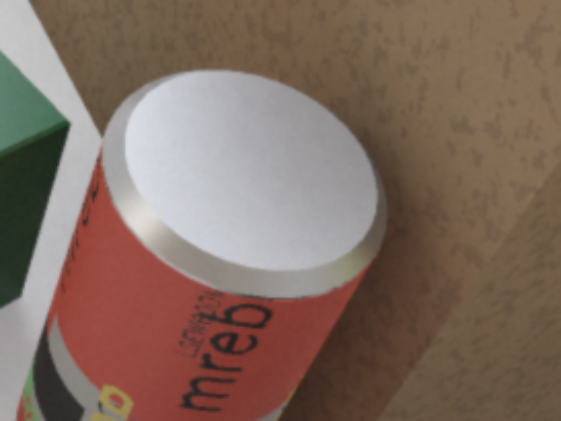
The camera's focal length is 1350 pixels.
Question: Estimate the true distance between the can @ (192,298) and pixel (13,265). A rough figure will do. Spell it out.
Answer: twelve centimetres

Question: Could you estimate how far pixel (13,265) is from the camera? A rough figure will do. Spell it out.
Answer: thirty-eight centimetres

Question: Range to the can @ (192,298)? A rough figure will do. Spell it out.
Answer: twenty-eight centimetres

